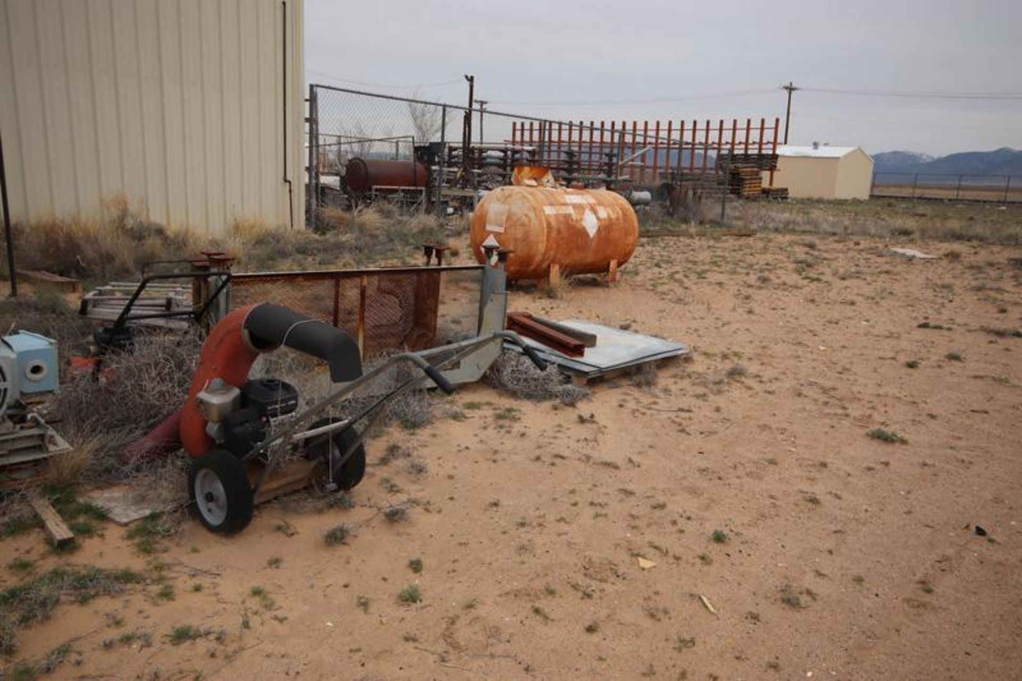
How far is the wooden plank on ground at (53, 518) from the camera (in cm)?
356.8
